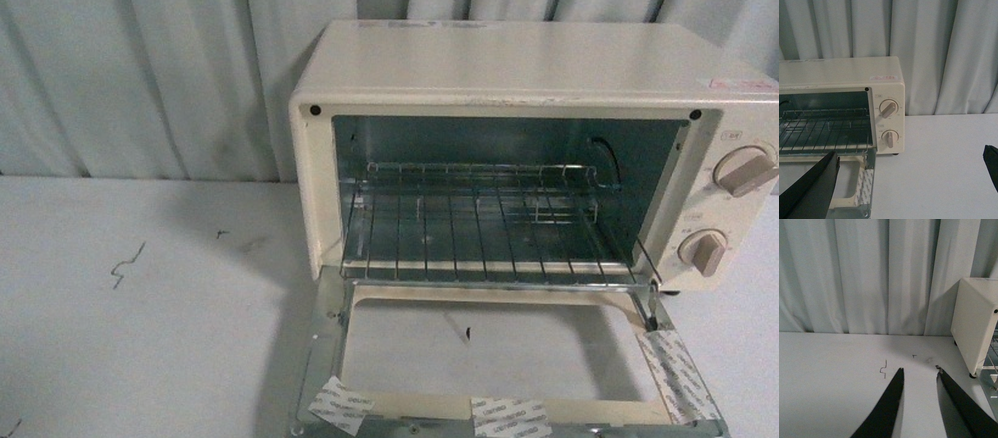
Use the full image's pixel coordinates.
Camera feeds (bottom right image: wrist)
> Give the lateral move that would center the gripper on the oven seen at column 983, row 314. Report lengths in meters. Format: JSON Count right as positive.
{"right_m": 0.156}
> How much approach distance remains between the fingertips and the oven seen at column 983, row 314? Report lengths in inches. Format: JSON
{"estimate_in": 9.8}
